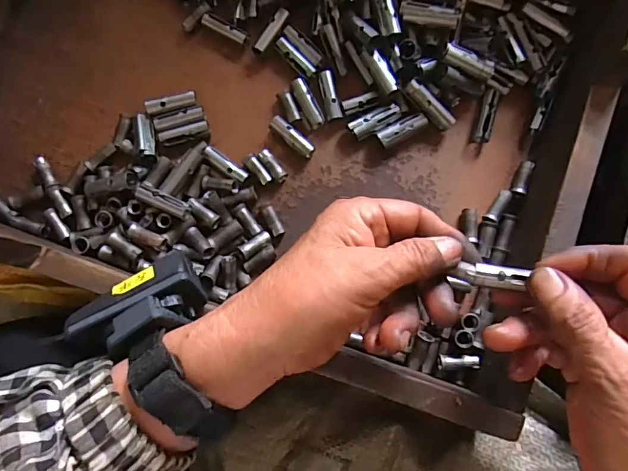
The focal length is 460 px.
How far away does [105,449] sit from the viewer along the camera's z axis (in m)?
0.21

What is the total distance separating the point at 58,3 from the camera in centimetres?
35.2

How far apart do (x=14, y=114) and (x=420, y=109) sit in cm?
30.1

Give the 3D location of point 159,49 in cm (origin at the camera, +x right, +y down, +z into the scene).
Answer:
(-11.8, -14.2, 35.0)

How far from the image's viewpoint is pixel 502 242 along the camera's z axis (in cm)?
32.3

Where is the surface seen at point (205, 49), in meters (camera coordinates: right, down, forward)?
(-0.082, -0.141, 0.349)

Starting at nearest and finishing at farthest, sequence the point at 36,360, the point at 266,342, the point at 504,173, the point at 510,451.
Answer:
the point at 266,342, the point at 36,360, the point at 510,451, the point at 504,173

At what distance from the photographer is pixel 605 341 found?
0.668 feet

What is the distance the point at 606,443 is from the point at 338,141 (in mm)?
236

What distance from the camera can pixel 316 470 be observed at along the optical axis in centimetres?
30.5

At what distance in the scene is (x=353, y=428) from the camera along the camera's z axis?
0.31m

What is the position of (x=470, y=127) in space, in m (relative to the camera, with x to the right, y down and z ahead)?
(0.114, -0.079, 0.340)

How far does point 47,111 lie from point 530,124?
357 millimetres

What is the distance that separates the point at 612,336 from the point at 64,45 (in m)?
0.40

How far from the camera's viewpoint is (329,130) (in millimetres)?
339

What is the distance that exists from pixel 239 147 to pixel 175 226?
7.5 centimetres

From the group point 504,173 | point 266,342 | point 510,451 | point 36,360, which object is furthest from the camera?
point 504,173

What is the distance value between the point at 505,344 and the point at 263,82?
0.24m

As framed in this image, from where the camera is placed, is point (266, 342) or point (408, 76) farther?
point (408, 76)

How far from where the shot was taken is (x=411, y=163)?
33.8 cm

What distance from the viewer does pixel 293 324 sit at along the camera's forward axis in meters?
0.21

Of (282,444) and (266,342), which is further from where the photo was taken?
(282,444)

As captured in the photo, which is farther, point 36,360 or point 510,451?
point 510,451
